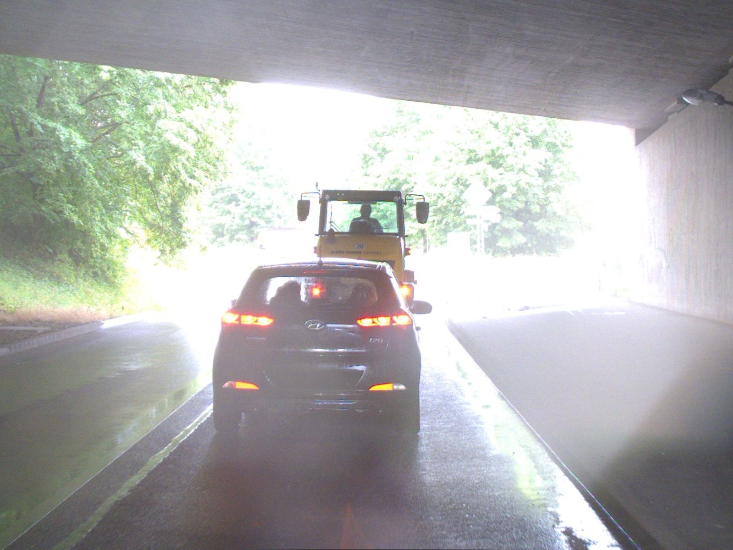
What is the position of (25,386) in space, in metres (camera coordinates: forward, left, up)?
(17.41, 3.78, -1.22)

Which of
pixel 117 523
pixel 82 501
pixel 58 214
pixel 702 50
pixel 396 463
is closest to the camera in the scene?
pixel 117 523

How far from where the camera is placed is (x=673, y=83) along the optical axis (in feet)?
102

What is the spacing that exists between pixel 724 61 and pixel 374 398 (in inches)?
731

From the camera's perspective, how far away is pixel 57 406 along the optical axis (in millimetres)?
15462

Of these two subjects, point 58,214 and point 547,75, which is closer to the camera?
point 547,75

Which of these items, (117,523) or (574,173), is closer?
(117,523)

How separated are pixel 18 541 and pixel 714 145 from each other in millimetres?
23947

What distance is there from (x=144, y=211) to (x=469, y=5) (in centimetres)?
2333

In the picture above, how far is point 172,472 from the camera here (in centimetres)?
1105

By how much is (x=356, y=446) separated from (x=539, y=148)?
60051 millimetres

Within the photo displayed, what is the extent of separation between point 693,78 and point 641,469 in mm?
21197

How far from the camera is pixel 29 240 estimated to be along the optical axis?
40.4 metres

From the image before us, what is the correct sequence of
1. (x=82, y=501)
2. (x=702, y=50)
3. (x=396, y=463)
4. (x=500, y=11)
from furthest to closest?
(x=702, y=50) > (x=500, y=11) > (x=396, y=463) > (x=82, y=501)

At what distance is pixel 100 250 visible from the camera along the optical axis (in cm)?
4180

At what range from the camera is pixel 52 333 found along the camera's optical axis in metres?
26.1

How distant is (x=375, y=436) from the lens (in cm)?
1222

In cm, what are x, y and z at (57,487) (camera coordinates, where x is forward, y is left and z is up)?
(1019, 201, -137)

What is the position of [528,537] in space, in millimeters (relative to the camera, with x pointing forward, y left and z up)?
(8531, -882, -1418)

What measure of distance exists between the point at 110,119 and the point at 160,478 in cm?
3069

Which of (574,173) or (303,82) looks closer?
(303,82)

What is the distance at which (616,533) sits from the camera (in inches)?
341

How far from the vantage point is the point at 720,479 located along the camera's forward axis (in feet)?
32.3
